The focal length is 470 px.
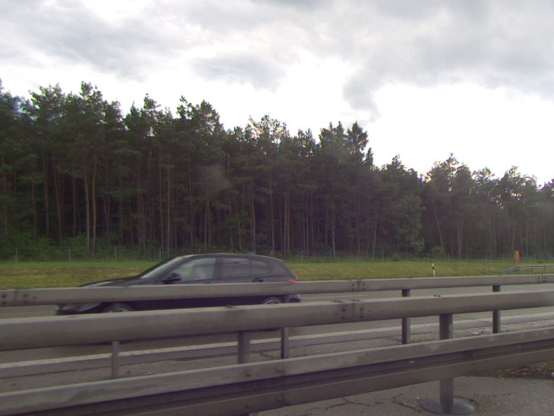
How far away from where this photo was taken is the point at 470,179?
206 feet

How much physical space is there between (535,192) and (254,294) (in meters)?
71.7

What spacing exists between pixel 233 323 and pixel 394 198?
5908 centimetres

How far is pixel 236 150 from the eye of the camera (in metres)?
48.6

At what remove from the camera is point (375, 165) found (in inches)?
2239

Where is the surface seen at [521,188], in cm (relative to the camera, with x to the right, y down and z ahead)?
(3653, -277, 6775)

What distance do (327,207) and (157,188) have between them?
25.2 metres

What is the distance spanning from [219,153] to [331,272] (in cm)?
4050

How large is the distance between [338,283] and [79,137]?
38.6 metres

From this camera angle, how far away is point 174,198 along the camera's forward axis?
5090 cm

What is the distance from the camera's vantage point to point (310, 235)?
55970 millimetres

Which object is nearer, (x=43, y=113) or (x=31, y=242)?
(x=31, y=242)

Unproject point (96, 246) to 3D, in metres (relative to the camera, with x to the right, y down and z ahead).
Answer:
(-15.76, 3.28, 43.31)

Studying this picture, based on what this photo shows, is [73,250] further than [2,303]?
Yes

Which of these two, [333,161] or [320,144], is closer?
[333,161]

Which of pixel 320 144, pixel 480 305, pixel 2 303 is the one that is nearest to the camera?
pixel 480 305

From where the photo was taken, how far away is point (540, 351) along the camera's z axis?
4335 mm

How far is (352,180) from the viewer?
58563 mm

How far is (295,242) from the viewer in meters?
59.0

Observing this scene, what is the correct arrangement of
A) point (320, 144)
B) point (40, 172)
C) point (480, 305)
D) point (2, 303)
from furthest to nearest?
point (320, 144)
point (40, 172)
point (2, 303)
point (480, 305)

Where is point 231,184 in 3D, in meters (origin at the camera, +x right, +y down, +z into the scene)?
(-4.31, -2.16, 46.42)

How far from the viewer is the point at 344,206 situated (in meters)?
54.4

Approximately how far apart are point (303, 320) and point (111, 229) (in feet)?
145
